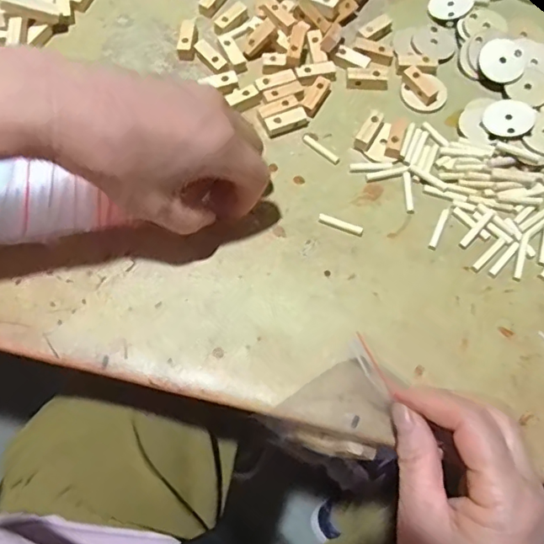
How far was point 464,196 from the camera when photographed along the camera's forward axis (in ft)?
1.172

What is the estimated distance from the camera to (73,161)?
0.818 feet

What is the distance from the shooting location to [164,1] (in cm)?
42.6

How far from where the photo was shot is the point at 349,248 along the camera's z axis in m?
0.349

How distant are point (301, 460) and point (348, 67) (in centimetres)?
66.5

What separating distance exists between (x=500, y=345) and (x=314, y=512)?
0.739 m

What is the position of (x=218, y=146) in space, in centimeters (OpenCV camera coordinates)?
(-2.8, -6.5, 27.2)

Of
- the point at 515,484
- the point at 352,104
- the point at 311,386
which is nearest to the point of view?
the point at 515,484

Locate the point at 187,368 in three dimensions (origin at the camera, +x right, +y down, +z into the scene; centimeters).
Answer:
(-5.2, 5.9, 31.5)

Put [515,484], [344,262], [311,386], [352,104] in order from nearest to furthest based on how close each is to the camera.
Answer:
[515,484], [311,386], [344,262], [352,104]

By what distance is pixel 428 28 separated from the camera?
411mm

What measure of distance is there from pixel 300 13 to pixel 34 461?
41.4 centimetres

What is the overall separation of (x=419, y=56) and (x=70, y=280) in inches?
11.91

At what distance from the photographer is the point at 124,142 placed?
25.2 centimetres

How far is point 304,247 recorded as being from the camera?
0.349m

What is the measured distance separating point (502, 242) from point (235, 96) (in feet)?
0.703

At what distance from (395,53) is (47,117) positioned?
0.897 ft

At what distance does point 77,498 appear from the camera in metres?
0.406

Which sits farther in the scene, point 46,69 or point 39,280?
point 39,280

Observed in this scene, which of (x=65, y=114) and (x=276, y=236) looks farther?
(x=276, y=236)

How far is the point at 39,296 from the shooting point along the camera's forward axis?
33.2 cm

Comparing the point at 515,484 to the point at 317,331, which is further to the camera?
the point at 317,331

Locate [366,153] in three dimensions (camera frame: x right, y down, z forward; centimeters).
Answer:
(6.8, -8.5, 37.2)
